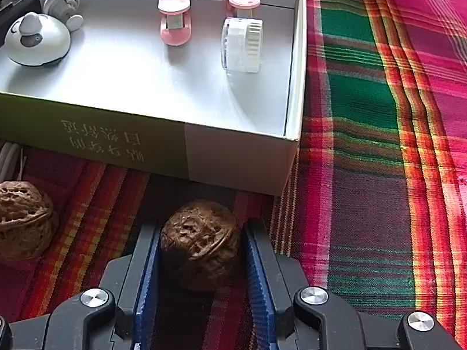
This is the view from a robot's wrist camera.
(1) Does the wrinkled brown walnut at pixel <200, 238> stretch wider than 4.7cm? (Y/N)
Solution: N.
